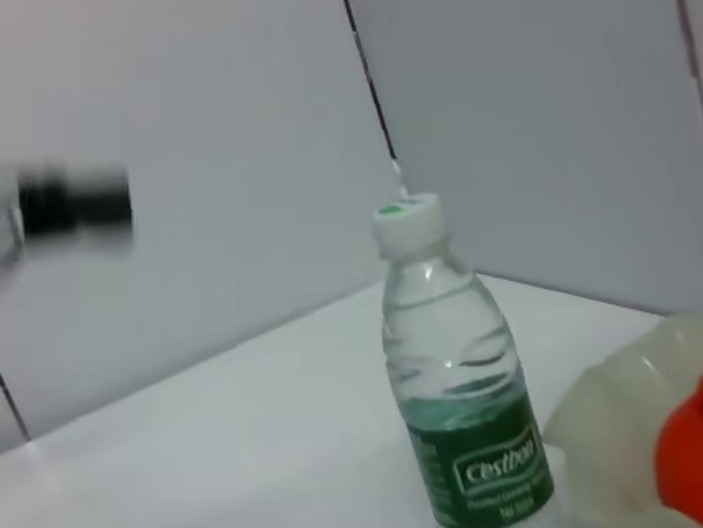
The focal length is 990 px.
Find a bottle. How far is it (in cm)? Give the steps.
Position in the image: (457, 374)
Endpoints: (399, 406), (522, 368)
Size in the image = √((522 − 399)² + (406 − 368)²) = 129 px
True size ≈ 5.8 cm
Depth = focal length × true size ÷ size in the image = 990 × 5.8 ÷ 129 = 44.5 cm
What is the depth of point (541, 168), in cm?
74.8
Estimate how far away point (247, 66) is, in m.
0.885
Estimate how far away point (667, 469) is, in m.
0.435
